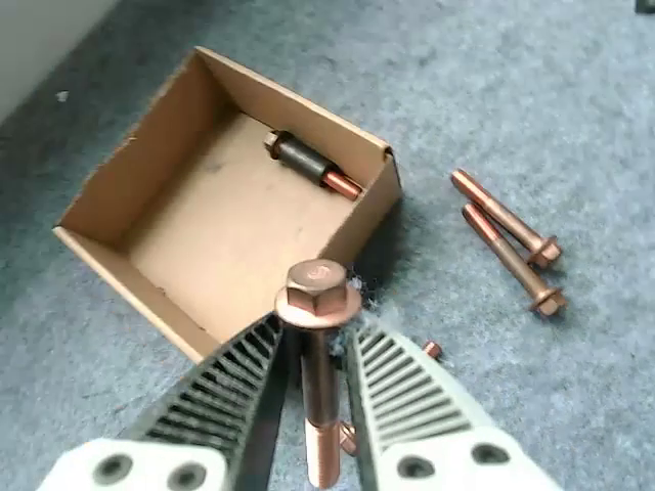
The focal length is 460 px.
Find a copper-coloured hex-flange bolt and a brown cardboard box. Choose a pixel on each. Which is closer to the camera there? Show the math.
Copper-coloured hex-flange bolt: at (544, 250), depth: about 24.3 cm
Brown cardboard box: at (194, 224), depth: about 31.8 cm
Depths: 24.3 < 31.8
Closer: copper-coloured hex-flange bolt
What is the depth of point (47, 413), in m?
0.304
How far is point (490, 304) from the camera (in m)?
0.256
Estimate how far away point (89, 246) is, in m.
0.289
